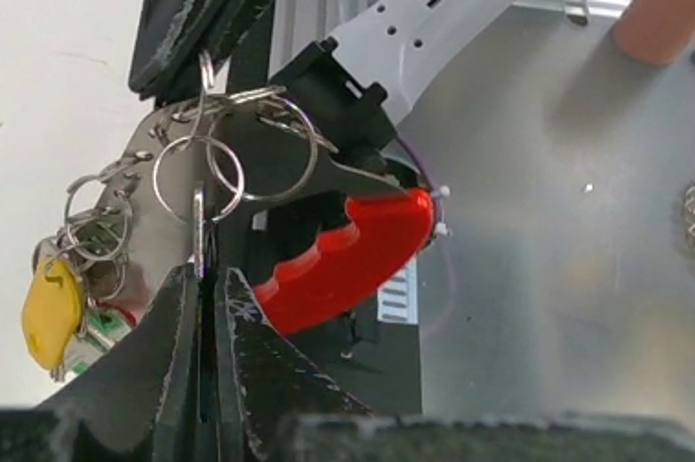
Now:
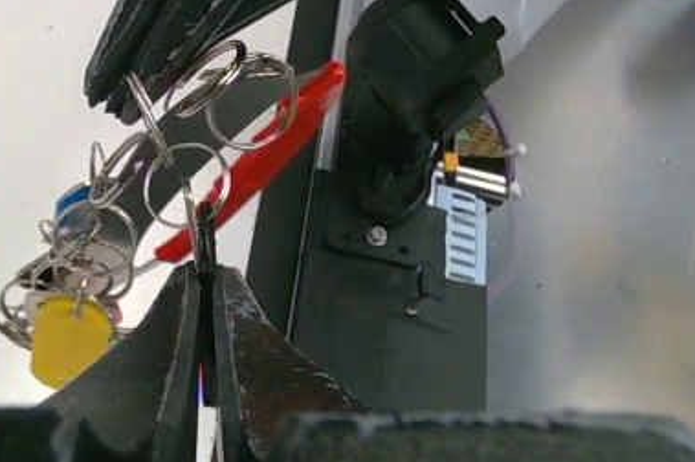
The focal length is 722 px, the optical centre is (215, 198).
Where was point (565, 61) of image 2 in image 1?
[486, 101]
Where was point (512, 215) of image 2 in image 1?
[441, 254]
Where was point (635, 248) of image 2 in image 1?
[563, 273]
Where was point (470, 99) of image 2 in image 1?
[364, 157]
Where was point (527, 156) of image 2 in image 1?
[451, 197]
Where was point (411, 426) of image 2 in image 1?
on the gripper
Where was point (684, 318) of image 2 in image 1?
[615, 336]
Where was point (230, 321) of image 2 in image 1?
on the gripper
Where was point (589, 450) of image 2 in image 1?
on the gripper
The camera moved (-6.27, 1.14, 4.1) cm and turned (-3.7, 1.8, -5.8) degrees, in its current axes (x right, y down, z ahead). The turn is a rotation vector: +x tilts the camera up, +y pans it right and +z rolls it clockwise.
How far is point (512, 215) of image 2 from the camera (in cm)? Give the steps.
Match in image 1: (441, 254)
Lens distortion: small
Without the rotation = (441, 254) rotated by (3.7, -1.8, 5.8) degrees = (411, 228)
Shift in x = 411 - 512 = -101 px
Pixels from centre = 411 - 215 = 196 px
Depth = (focal length * move right - pixels from centre * move ahead) / shift = (722 * (-6.27) - 196 * 4.1) / (-101) = (-4526.94 - 803.6) / (-101) = -5330.54 / (-101) = 52.8 cm
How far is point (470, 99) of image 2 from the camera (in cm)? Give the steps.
Match in image 1: (364, 157)
Lens distortion: small
Without the rotation = (364, 157) rotated by (3.7, -1.8, 5.8) degrees = (347, 125)
Shift in x = 347 - 470 = -123 px
Pixels from centre = 347 - 215 = 132 px
Depth = (focal length * move right - pixels from centre * move ahead) / shift = (722 * (-6.27) - 132 * 4.1) / (-123) = (-4526.94 - 541.2) / (-123) = -5068.14 / (-123) = 41.2 cm
